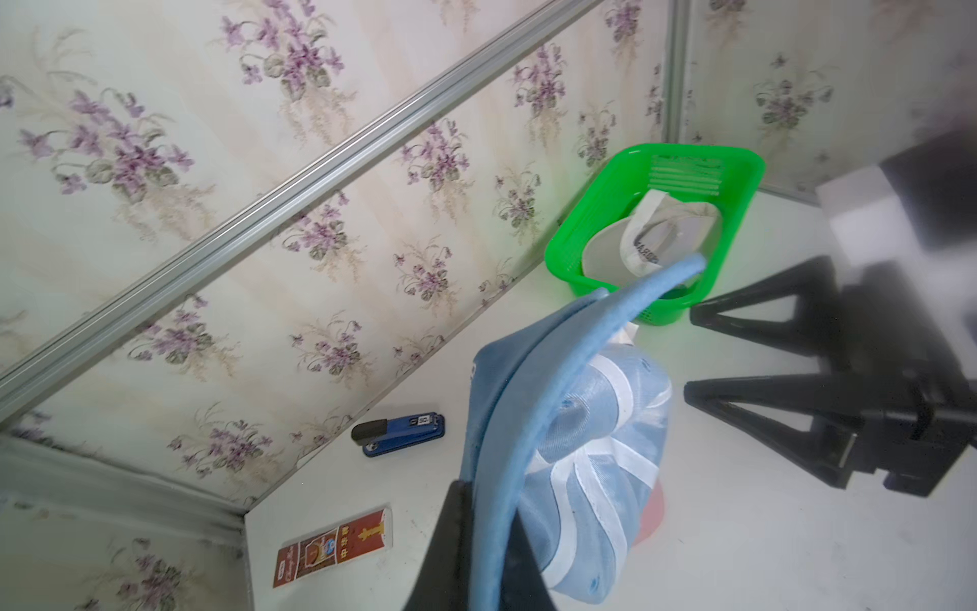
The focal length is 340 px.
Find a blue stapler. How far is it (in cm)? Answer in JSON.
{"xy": [403, 434], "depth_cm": 56.9}
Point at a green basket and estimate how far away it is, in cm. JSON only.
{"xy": [561, 253], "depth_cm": 64.3}
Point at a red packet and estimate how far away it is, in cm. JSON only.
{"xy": [334, 548], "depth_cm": 51.8}
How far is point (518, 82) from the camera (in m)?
0.584
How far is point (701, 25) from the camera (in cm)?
67.2
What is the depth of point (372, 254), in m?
0.578
